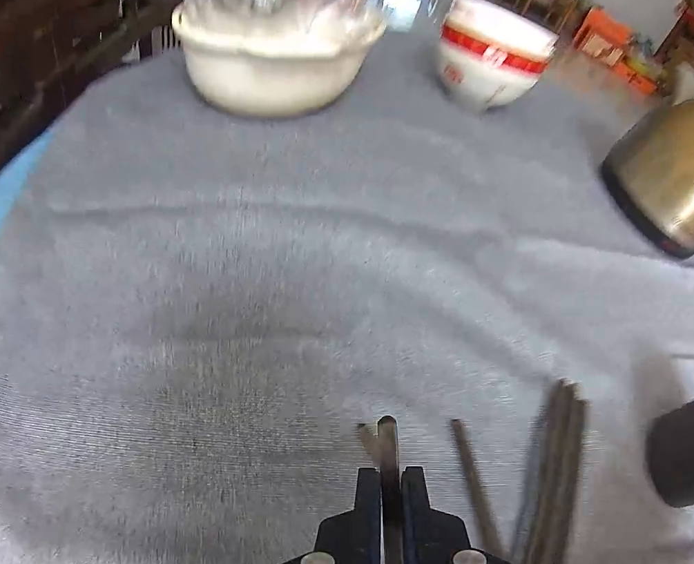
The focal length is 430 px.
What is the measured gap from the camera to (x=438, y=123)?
0.412 meters

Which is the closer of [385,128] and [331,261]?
[331,261]

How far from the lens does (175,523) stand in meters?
0.174

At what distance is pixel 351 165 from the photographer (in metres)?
0.344

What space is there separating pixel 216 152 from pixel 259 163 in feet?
0.129

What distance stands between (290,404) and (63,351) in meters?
0.145

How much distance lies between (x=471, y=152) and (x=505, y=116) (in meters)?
0.122

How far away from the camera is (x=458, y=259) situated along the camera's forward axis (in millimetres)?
307

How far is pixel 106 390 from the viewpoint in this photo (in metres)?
0.206

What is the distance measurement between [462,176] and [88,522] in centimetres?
37.8

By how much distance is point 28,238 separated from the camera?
25.1cm

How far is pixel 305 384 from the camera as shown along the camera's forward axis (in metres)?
0.231

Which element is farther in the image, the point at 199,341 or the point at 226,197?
the point at 226,197

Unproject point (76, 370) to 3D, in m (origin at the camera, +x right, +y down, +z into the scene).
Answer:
(-0.159, 0.042, 0.209)

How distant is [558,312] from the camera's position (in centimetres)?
29.9

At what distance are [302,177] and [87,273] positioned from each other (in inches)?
6.77

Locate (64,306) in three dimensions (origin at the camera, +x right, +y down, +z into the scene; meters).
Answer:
(-0.181, 0.005, 0.229)

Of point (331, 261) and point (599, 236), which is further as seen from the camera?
point (599, 236)

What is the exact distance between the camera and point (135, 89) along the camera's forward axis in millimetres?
369

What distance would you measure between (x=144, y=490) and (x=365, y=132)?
0.332 meters

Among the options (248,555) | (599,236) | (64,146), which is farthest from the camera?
(599,236)

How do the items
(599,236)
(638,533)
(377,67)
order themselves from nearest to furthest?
(638,533)
(599,236)
(377,67)

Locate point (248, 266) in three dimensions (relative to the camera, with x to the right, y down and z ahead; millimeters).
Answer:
(-63, -11, 269)
